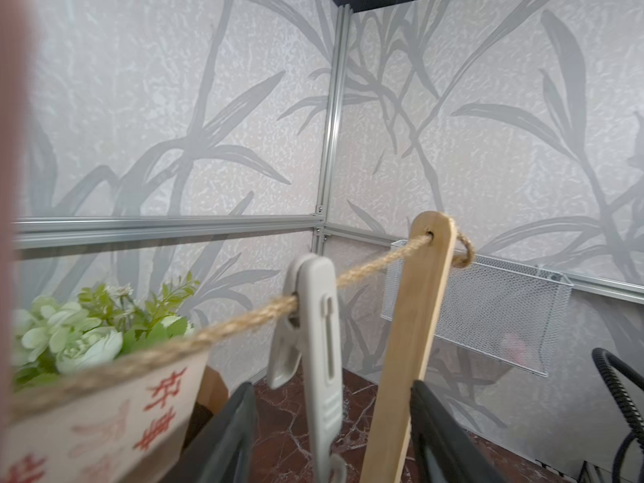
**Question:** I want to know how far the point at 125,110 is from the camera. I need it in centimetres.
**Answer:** Around 39.8 cm.

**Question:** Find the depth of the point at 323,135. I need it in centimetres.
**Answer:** Around 81.2 cm.

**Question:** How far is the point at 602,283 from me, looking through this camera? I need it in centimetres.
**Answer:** Around 51.8 cm.

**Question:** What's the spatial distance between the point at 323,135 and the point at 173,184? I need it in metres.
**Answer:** Around 0.473 m.

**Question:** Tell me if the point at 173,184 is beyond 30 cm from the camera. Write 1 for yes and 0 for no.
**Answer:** 1

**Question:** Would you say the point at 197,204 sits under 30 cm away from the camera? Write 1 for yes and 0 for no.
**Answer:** 0

